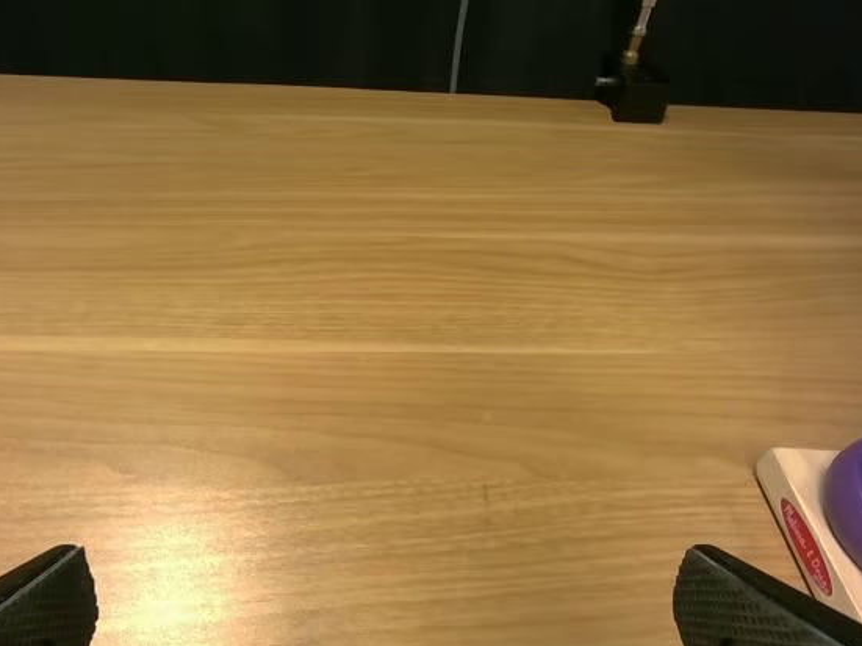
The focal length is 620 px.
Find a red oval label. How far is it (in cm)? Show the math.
Pixel: (809, 554)
Endpoints: (781, 499), (829, 595)
Apparent size = √((829 - 781)² + (595 - 499)²) = 107 px
True size ≈ 3.9 cm
Distance from the camera = focal length · true size / apparent size = 620 · 3.9 / 107 = 22.6 cm
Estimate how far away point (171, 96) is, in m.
0.528
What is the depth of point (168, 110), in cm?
50.6
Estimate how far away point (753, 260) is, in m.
0.392
